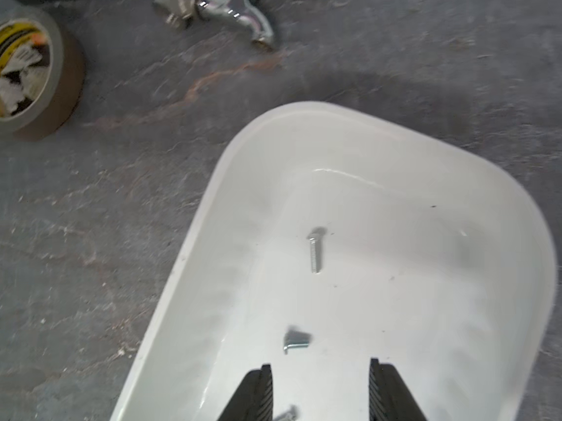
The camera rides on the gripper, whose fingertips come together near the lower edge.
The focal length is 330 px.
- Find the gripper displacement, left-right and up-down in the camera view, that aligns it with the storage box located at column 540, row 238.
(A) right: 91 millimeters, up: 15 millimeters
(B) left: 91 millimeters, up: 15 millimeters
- A
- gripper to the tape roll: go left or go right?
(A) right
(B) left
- B
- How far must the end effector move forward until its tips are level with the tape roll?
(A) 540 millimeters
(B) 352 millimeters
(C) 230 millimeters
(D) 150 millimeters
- C
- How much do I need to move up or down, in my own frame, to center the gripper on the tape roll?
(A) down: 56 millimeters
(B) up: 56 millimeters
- B
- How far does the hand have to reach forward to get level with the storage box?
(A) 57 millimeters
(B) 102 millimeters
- A
